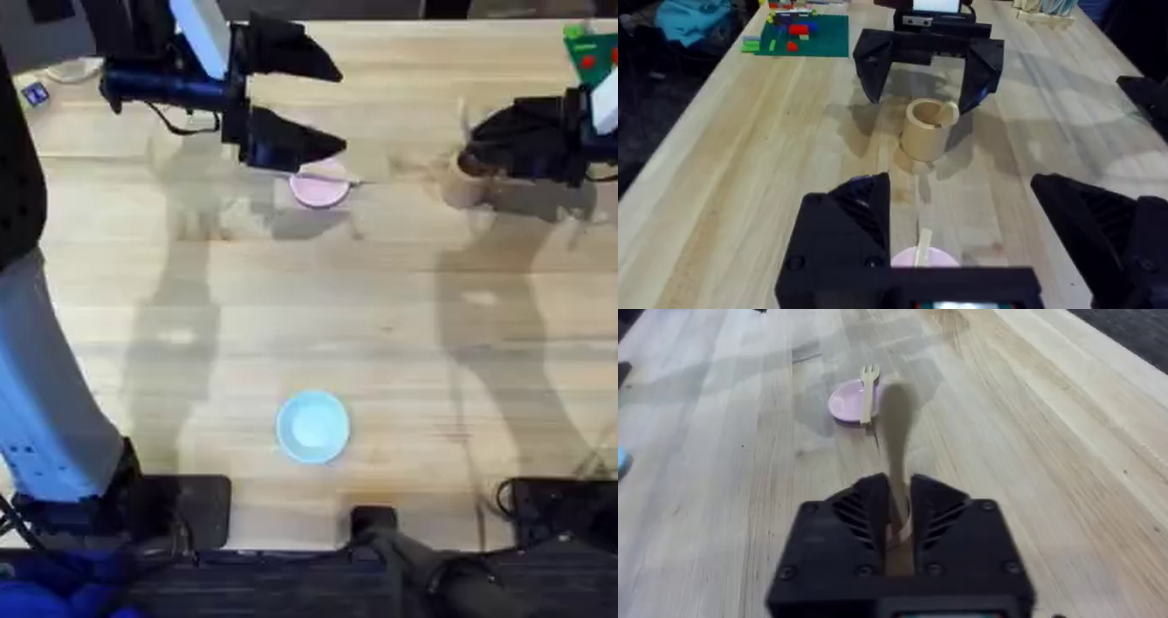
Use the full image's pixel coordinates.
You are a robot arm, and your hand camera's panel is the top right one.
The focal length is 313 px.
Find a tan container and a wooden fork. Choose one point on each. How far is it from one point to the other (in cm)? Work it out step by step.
Tan container: pixel (928, 133), depth ≈ 36.7 cm
Wooden fork: pixel (922, 245), depth ≈ 31.0 cm
Offset in the image plane ≈ 11.7 cm
Depth offset = 36.7 - 31.0 = 5.7 cm
Distance = √(offset in the image plane² + depth offset²) = √(11.7² + 5.7²) = 13.0 cm
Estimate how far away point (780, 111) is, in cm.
44.5
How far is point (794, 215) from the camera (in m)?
0.336
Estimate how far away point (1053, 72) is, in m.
0.578
